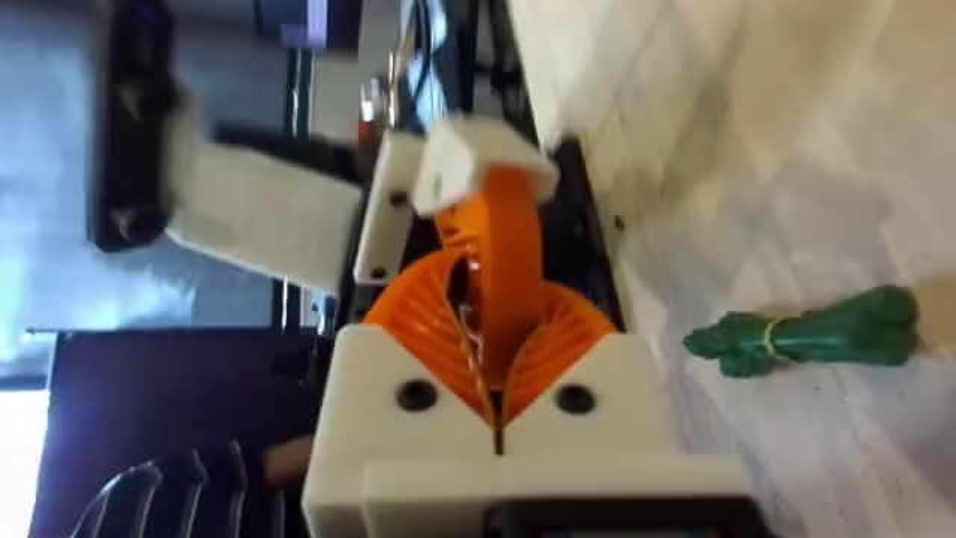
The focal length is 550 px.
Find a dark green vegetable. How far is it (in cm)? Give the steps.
Location: (807, 336)
Opposite edges: (683, 342), (917, 323)
Span in the image = sqrt((917 - 683)**2 + (342 - 323)**2) = 235 px
Actual span ~ 9.7 cm
Depth = focal length * actual span / span in the image = 550 * 9.7 / 235 = 22.7 cm
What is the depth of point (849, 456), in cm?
22.4
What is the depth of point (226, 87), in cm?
239.6
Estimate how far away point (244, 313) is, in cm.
223.1
